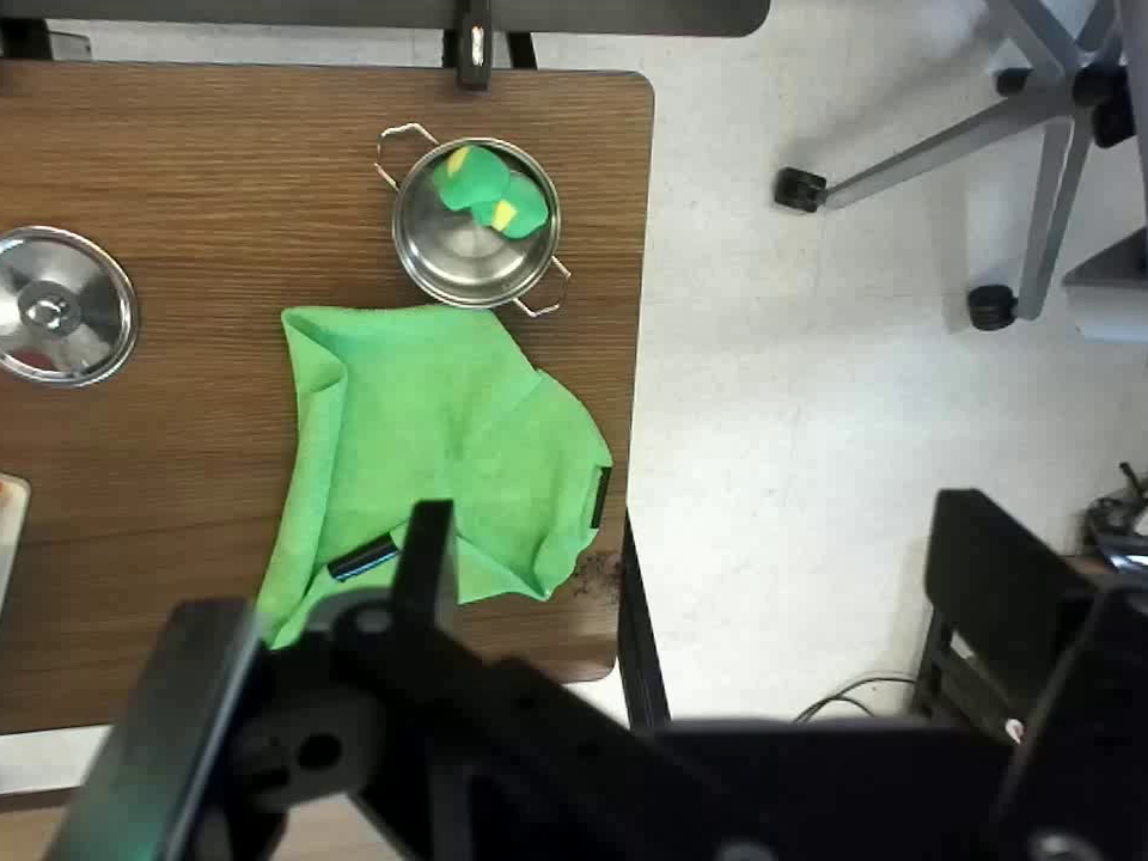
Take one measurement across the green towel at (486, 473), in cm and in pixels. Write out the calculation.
Actual span ≈ 21.7 cm
Edges: (291, 477), (610, 471)
Apparent span = √((610 − 291)² + (477 − 471)²) = 319 px
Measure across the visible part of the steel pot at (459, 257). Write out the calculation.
Actual span ≈ 10.4 cm
Edges: (468, 308), (484, 137)
Apparent span = √((484 − 468)² + (308 − 137)²) = 172 px
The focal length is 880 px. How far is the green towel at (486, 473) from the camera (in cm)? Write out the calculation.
Depth = focal length × actual span / apparent span = 880 × 21.7 / 319 = 59.9 cm
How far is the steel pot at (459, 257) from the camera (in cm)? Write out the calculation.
Depth = focal length × actual span / apparent span = 880 × 10.4 / 172 = 53.2 cm
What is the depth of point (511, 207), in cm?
52.0
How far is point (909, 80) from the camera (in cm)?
124.7
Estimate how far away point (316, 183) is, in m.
0.529
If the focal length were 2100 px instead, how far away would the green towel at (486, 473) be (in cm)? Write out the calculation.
Depth = focal length × actual span / apparent span = 2100 × 21.7 / 319 = 142.9 cm
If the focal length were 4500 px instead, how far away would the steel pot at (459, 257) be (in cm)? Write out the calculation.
Depth = focal length × actual span / apparent span = 4500 × 10.4 / 172 = 272.1 cm
